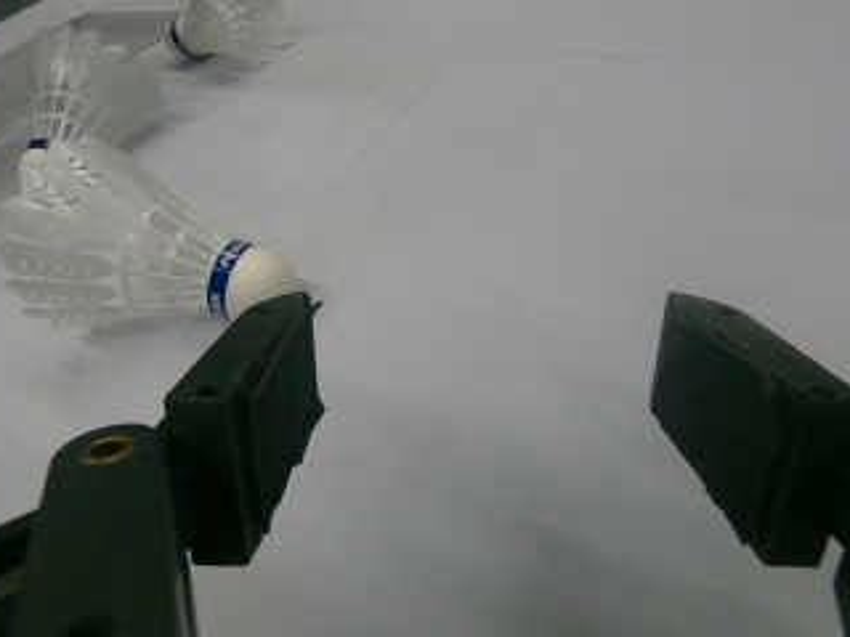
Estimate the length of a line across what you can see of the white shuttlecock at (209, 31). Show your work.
True span ≈ 7.3 cm
Edges: (168, 31), (285, 31)
Apparent span = 285 − 168 = 117 px
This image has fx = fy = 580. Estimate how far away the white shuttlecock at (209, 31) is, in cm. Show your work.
Depth = focal length × true span / apparent span = 580 × 7.3 / 117 = 36.2 cm
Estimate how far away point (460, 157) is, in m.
0.24
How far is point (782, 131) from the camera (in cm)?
21.7
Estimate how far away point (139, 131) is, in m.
0.30
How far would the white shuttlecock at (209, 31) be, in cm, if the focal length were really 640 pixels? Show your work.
Depth = focal length × true span / apparent span = 640 × 7.3 / 117 = 39.9 cm
